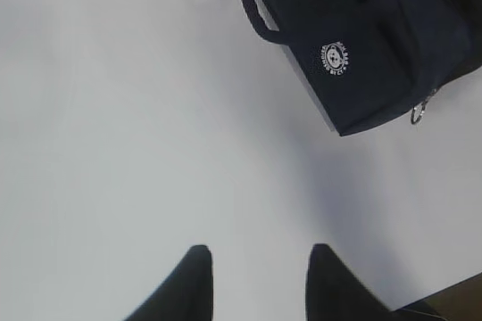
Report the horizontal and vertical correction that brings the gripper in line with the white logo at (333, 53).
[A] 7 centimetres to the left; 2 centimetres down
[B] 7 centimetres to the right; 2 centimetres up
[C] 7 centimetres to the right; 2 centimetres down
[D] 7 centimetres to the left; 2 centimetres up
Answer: B
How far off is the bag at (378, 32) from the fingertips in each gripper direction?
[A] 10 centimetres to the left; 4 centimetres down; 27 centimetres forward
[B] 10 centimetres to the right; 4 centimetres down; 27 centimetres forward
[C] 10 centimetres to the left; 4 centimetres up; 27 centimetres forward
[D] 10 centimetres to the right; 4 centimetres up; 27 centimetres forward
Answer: D
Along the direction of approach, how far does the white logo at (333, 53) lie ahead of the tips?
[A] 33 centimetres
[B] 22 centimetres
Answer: A
